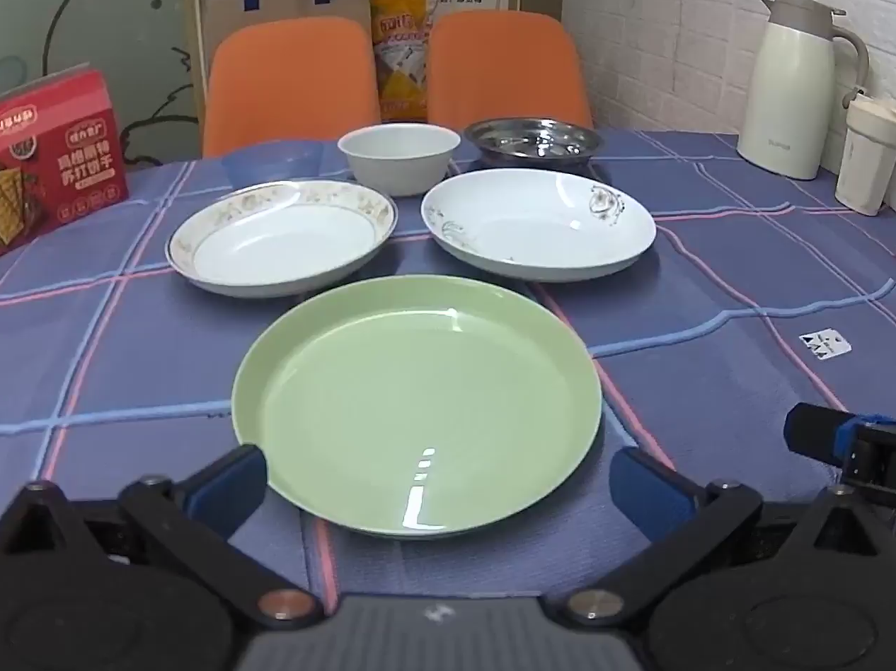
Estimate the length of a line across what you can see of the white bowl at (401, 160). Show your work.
True size ≈ 9.1 cm
Edges: (347, 159), (450, 159)
Size in the image = 450 - 347 = 103 px
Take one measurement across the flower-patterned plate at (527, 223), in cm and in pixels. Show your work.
True size ≈ 17.2 cm
Edges: (422, 214), (654, 237)
Size in the image = sqrt((654 - 422)^2 + (237 - 214)^2) = 233 px
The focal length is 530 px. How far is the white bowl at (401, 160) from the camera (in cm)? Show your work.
Depth = focal length * true size / size in the image = 530 * 9.1 / 103 = 46.8 cm
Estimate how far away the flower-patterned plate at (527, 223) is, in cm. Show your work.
Depth = focal length * true size / size in the image = 530 * 17.2 / 233 = 39.1 cm
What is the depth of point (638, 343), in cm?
30.2
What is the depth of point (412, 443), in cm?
23.8
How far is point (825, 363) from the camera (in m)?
0.28
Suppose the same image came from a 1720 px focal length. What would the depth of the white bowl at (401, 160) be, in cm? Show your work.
Depth = focal length * true size / size in the image = 1720 * 9.1 / 103 = 152.0 cm
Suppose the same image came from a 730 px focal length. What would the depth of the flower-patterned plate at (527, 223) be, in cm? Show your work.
Depth = focal length * true size / size in the image = 730 * 17.2 / 233 = 53.9 cm
